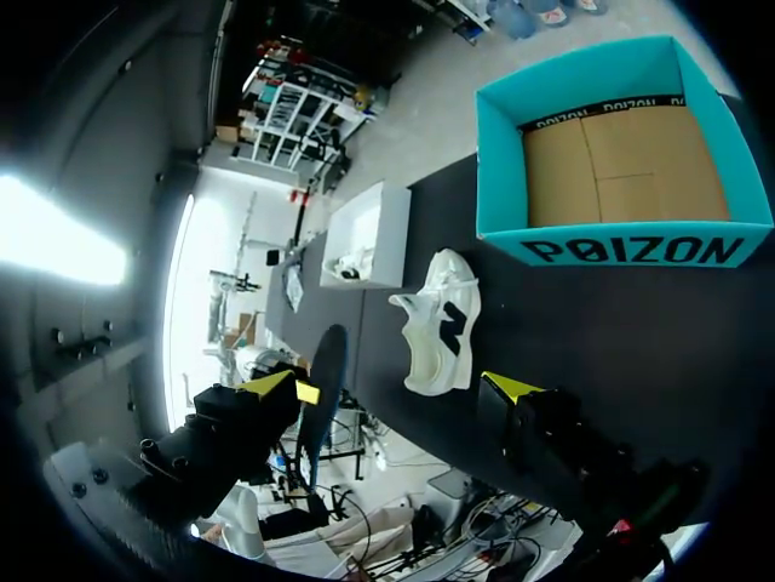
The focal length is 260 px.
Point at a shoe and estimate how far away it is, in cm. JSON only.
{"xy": [438, 332], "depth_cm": 43.5}
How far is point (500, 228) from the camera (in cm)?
34.1
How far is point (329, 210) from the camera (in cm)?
380.3
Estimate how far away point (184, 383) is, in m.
1.516
